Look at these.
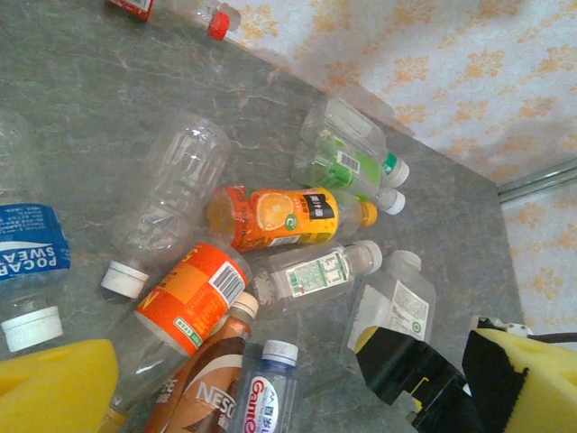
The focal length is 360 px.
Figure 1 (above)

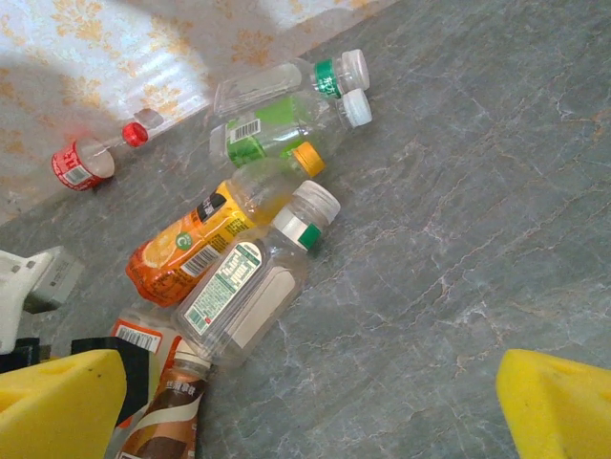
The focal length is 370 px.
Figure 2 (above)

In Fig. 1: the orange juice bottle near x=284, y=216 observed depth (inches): 14
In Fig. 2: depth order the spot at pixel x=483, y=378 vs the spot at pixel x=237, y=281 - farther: spot at pixel x=237, y=281
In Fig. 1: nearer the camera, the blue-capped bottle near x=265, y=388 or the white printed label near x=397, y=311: blue-capped bottle
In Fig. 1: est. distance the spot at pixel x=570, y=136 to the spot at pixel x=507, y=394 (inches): 28
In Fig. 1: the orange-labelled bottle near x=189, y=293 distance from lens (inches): 11
